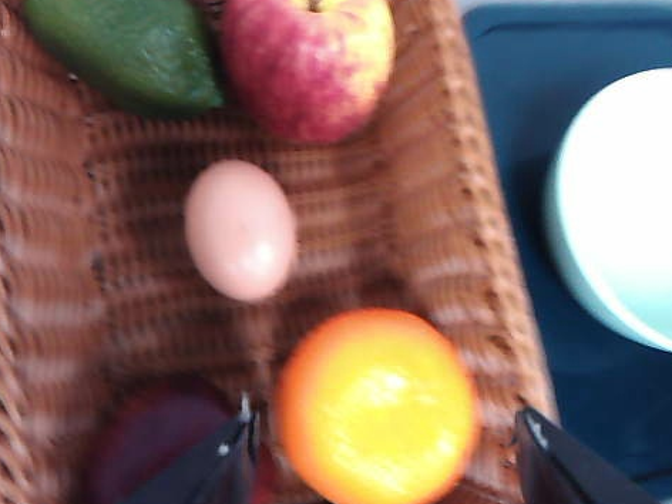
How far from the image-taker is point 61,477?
9.22 inches

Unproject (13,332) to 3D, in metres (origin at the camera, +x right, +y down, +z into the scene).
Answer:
(-0.108, 0.027, 0.228)

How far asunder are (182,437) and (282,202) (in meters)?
0.10

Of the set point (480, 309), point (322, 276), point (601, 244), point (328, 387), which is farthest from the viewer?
point (601, 244)

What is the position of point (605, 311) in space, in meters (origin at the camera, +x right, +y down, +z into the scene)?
(0.120, 0.026, 0.278)

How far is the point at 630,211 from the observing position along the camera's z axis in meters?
0.34

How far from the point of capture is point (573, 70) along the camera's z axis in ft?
1.18

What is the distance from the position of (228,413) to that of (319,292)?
85mm

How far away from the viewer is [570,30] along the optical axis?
36.6cm

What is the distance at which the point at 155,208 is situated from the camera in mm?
295

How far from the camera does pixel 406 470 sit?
0.751 ft

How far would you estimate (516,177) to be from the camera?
1.117 ft

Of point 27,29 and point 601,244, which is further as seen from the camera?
point 601,244

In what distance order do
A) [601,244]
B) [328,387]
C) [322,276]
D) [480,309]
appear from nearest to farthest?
[328,387]
[480,309]
[322,276]
[601,244]

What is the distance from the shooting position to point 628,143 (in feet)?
1.09

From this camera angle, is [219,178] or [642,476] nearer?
[219,178]

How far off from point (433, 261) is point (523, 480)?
6.95 inches

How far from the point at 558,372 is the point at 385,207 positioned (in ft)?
0.40

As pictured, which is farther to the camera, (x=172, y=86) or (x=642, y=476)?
(x=642, y=476)

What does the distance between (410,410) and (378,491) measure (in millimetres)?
31

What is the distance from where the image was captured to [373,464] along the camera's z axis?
0.748 feet

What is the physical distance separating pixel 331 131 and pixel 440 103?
1.95 inches

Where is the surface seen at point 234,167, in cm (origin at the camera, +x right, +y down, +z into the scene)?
(-4.1, -3.5, 27.1)
